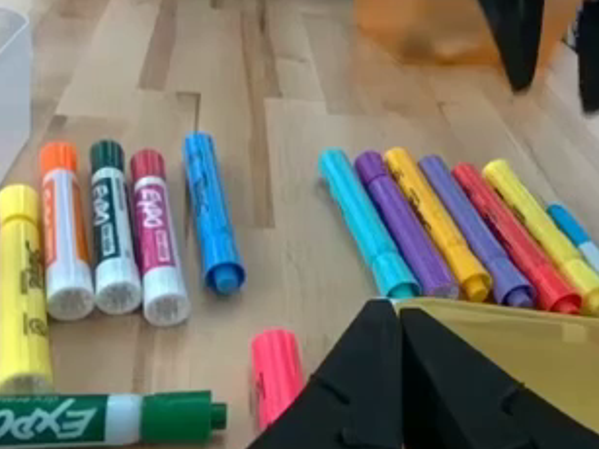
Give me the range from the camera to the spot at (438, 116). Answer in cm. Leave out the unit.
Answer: 47.6
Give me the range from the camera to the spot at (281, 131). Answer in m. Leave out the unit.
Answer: 0.429
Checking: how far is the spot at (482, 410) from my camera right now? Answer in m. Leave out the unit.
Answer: 0.067
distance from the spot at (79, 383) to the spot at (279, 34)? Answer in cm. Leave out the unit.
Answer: 41.1
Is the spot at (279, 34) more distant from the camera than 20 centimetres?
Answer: Yes
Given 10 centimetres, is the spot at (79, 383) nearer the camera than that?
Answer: No
